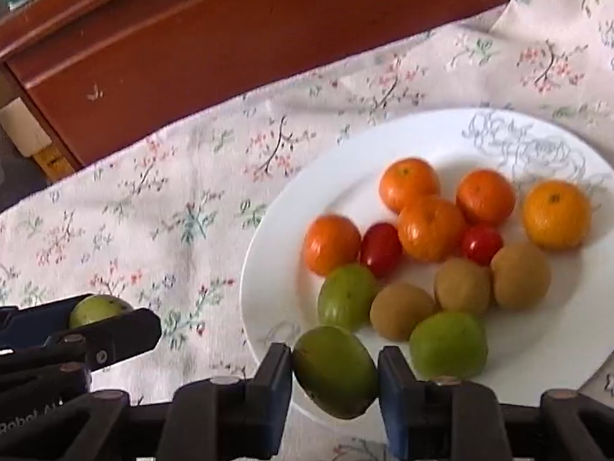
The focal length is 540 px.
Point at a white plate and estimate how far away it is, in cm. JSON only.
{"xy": [555, 343], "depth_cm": 21.0}
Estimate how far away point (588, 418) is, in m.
0.08
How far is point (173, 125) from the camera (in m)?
0.43
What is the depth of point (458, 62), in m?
0.36
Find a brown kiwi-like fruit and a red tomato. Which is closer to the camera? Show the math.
Brown kiwi-like fruit: pixel (400, 305), depth ≈ 22.8 cm
Red tomato: pixel (380, 252), depth ≈ 26.1 cm
Depths: 22.8 < 26.1
Closer to the camera: brown kiwi-like fruit
